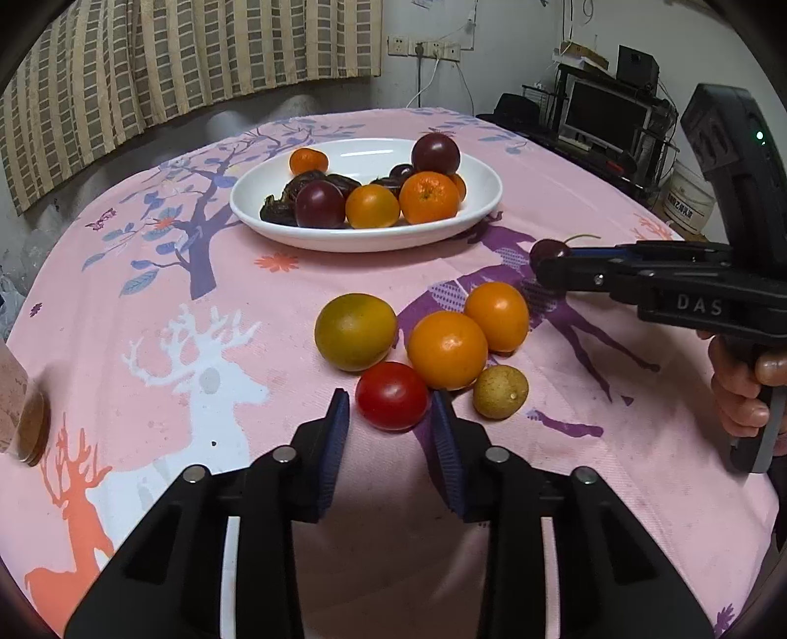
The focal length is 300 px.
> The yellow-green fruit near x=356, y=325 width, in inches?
1.5in.
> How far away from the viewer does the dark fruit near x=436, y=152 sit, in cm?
20.0cm.
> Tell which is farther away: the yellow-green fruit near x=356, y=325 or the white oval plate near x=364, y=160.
The white oval plate.
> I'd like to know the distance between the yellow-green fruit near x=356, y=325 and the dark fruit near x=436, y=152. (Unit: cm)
15.3cm.
